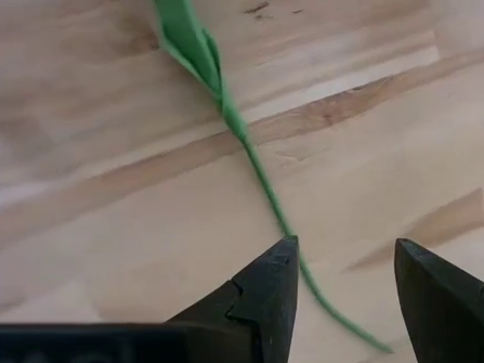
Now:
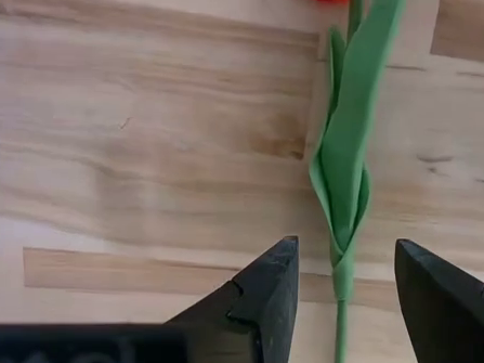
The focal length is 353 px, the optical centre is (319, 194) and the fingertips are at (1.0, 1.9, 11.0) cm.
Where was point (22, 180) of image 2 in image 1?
out of view
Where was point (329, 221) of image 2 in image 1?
[201, 79]
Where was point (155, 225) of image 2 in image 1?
[73, 151]
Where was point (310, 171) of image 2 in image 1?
[168, 49]
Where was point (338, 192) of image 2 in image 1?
[194, 54]
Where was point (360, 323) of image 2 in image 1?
[269, 156]
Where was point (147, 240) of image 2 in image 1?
[74, 164]
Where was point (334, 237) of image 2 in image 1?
[209, 89]
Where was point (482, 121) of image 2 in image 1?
out of view
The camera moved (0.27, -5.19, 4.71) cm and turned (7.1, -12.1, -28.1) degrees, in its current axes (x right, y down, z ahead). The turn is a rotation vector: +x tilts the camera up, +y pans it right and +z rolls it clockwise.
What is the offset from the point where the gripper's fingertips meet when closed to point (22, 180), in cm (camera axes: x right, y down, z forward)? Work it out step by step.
Same point in image 1: out of view, so can't triangulate
Depth by eye ≈ 12.0 cm
Right of the camera ≈ -10.3 cm
Down from the camera ≈ -0.5 cm
Offset = (right, down, depth) − fingertips = (-10.3, -0.5, 12.0) − (1.0, 1.9, 11.0) = (-11.3, -2.4, 1.0) cm
Between the fingers? no
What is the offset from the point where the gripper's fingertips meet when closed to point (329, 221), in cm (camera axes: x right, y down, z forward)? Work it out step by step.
Same point in image 1: (201, 79)
Lens distortion: small
Corrected for the turn = (201, 79) rotated by (-7.1, 12.1, 28.1) degrees = (332, 105)
Disparity in y = 105 − 221 = -116 px
Pixels from centre = 105 − 194 = -89 px
Depth = (focal length × move down − pixels from centre × move ahead) ÷ disparity = (353 × (-5.19) − (-89) × 4.71) ÷ (-116) = (-1832.07 − (-419.19)) ÷ (-116) = -1412.88 ÷ (-116) = 12.2 cm
Right of the camera = (x − centre x) × depth ÷ focal length = (329 − 319) × 12.2 ÷ 353 = 0.3 cm
Down from the camera = (y − centre y) × depth ÷ focal length = (221 − 194) × 12.2 ÷ 353 = 0.9 cm
Offset = (right, down, depth) − fingertips = (0.3, 0.9, 12.2) − (1.0, 1.9, 11.0) = (-0.7, -1.0, 1.2) cm
Between the fingers? no
